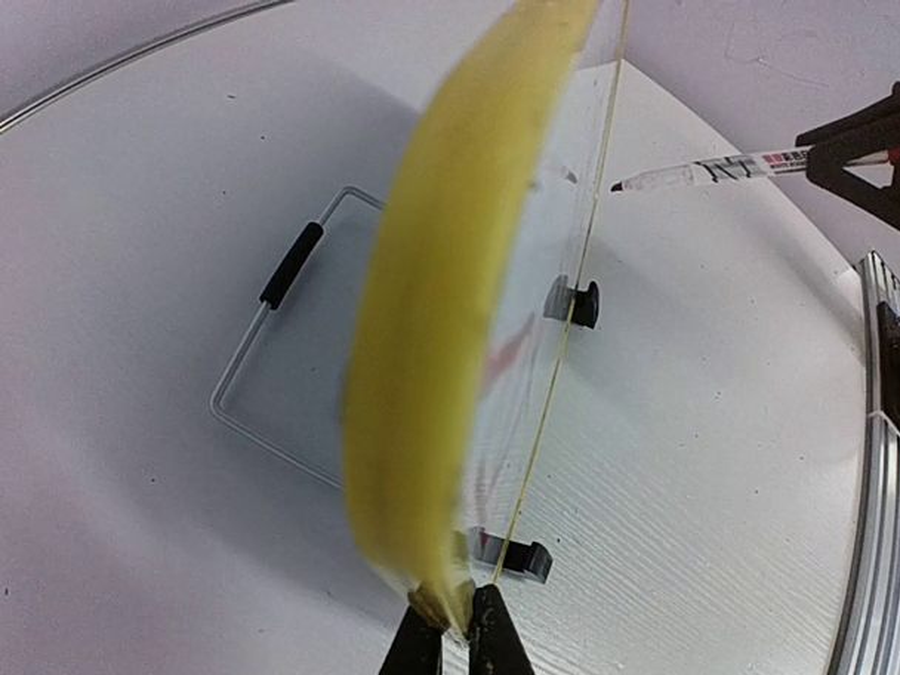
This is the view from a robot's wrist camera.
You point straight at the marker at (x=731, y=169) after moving 0.103m right and 0.077m up.
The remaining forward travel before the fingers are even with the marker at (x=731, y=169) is 0.117m.
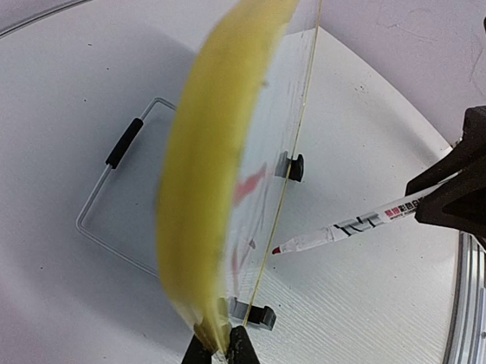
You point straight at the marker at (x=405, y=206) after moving 0.097m right and 0.018m up.
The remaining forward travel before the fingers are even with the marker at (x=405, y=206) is 0.057m.
